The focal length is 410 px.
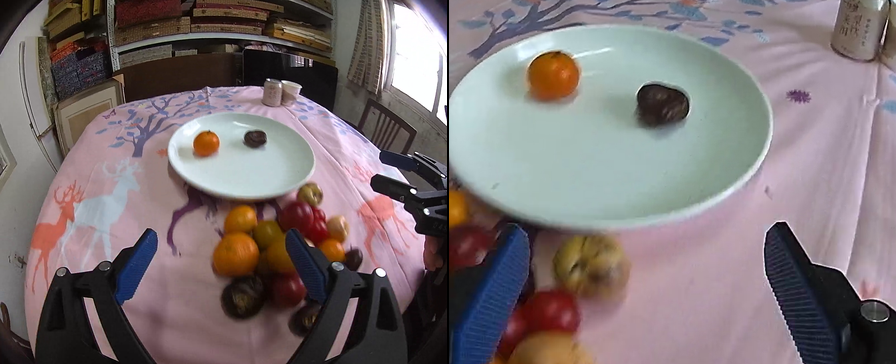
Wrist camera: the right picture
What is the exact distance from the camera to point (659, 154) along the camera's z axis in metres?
0.307

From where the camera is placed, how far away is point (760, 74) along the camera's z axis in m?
0.414

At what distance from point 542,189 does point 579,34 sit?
0.626ft

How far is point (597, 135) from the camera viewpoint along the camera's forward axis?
318 mm

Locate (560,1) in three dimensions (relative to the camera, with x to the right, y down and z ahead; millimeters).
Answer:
(-158, -252, 521)

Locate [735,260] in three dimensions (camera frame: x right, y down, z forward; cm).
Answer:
(3.9, 5.0, 25.2)

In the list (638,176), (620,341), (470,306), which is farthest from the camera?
(638,176)

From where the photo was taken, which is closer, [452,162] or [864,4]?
[452,162]

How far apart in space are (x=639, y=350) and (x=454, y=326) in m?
0.149

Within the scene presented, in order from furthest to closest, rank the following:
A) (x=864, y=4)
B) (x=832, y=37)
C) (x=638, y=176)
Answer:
(x=832, y=37) → (x=864, y=4) → (x=638, y=176)

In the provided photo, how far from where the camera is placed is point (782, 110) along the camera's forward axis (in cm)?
37.2

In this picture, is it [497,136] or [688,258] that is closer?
[688,258]

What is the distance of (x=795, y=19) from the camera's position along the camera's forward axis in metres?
0.527

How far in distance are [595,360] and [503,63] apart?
10.84 inches

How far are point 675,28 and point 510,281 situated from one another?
439 millimetres

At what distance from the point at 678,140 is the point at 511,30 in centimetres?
28.7

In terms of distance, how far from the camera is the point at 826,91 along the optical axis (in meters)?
0.402

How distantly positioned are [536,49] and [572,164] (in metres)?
0.150

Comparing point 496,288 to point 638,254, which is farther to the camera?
point 638,254

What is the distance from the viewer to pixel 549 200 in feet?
0.874

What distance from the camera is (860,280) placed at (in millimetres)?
240

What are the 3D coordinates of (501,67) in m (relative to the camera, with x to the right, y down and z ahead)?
(-0.157, -0.102, 0.342)

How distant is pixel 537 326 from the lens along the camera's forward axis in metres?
0.187
